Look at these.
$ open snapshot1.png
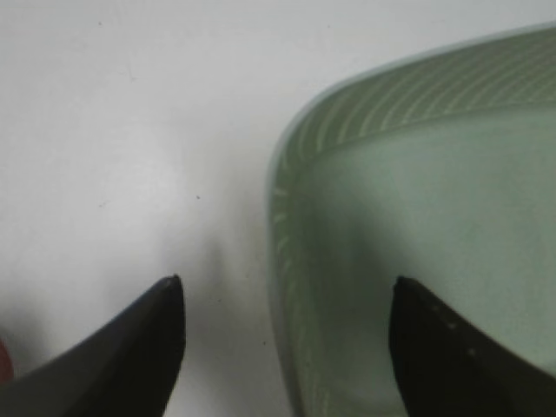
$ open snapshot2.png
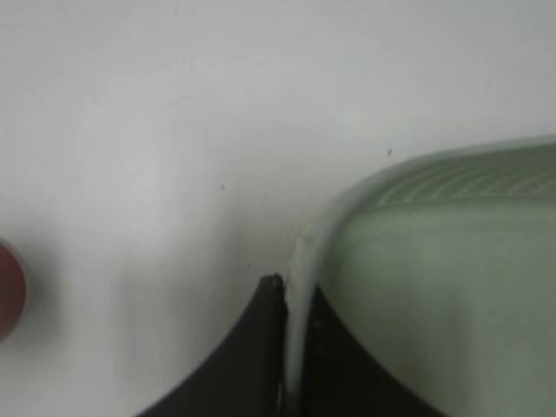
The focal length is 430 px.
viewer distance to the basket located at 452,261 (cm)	20.5
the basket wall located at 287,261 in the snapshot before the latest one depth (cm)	19.3
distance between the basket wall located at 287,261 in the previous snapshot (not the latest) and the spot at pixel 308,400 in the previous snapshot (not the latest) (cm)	6.2
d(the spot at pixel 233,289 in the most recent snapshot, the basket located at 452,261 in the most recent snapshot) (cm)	10.7
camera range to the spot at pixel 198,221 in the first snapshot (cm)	18.8
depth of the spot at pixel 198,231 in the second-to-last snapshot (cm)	18.8
